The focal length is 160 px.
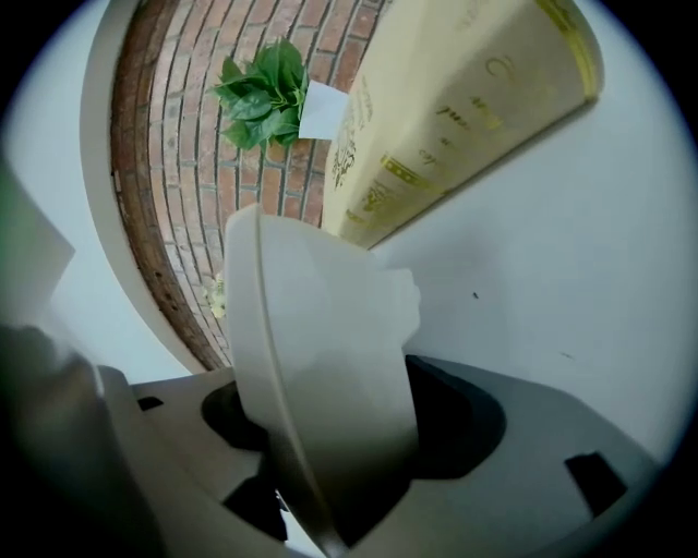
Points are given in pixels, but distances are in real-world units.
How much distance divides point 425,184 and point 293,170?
0.404 meters

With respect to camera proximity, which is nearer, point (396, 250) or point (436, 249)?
point (436, 249)

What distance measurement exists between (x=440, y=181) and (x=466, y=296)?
5.7 centimetres

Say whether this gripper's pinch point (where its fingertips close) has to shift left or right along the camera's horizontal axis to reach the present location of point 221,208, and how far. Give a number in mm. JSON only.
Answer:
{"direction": "left", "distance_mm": 340}

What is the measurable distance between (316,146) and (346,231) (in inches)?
13.83

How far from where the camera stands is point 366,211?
4.01 inches

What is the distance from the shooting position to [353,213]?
0.106 metres

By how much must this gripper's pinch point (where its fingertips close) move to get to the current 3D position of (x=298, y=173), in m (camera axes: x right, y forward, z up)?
(-0.117, 0.262, 0.315)

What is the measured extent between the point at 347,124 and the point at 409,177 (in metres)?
0.105

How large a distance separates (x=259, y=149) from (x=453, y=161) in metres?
0.444

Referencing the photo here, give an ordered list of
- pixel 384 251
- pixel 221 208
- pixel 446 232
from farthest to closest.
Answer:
1. pixel 221 208
2. pixel 384 251
3. pixel 446 232

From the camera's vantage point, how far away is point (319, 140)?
326mm

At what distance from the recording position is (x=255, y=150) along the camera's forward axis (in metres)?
0.308

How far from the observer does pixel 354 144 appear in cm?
9.7

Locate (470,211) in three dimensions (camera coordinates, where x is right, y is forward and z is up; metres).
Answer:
(0.061, 0.067, 0.032)

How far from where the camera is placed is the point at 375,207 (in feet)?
0.313

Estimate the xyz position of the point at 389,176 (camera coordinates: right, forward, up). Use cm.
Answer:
(2.0, 6.9, 4.7)

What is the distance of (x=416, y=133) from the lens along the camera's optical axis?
47 mm

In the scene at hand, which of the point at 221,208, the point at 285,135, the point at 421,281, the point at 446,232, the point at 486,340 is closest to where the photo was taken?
the point at 486,340

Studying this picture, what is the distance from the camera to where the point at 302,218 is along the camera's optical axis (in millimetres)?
448

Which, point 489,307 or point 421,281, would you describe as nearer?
point 489,307

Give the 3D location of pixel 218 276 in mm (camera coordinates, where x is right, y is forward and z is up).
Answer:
(-361, 393, 2)

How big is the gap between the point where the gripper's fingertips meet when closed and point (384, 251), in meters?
0.096

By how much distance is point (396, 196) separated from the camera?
0.082 meters

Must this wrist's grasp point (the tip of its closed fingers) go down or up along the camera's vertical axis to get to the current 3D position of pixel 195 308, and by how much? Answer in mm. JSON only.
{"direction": "down", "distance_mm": 89}

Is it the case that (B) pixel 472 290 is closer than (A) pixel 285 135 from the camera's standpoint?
Yes

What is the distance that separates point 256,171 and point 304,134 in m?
0.187
